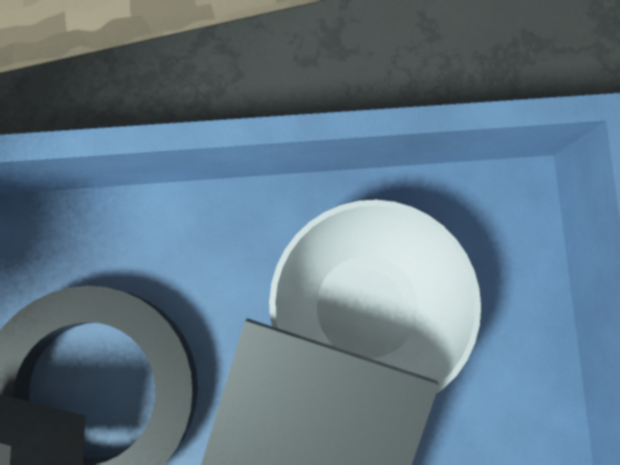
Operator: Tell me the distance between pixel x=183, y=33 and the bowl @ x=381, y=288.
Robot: 19.8 cm
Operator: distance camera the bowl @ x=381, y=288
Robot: 40.9 cm
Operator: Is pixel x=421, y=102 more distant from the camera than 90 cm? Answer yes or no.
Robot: no
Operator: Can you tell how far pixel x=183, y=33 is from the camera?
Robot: 43.5 cm
